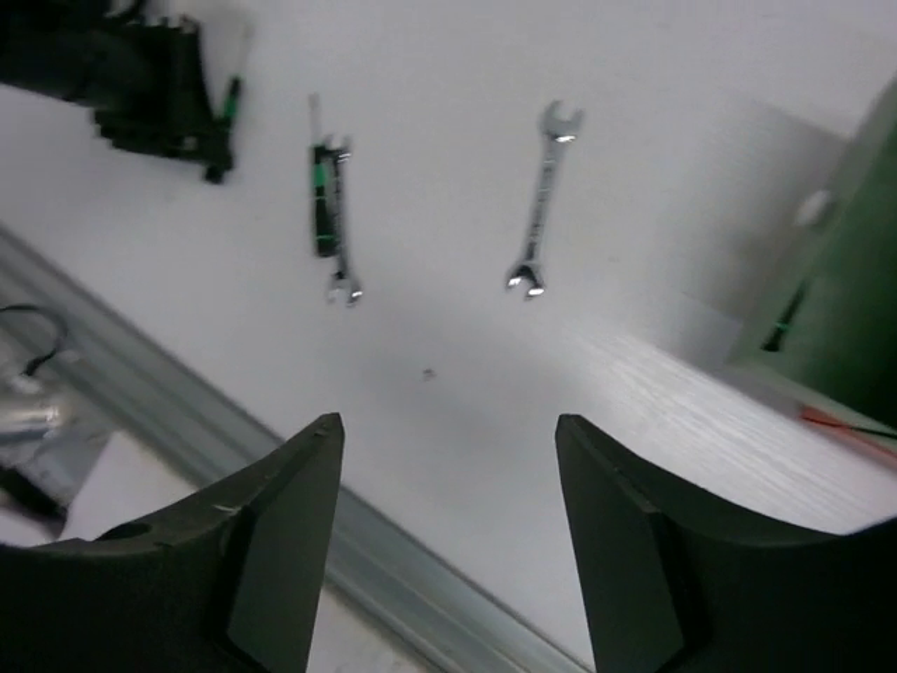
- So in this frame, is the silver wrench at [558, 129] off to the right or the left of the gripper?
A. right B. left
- A.
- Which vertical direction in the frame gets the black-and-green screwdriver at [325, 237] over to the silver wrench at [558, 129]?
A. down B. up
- B.
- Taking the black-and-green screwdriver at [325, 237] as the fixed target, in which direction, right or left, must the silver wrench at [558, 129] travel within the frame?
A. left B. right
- A.
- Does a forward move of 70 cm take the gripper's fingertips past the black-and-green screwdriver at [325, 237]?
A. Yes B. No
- A.
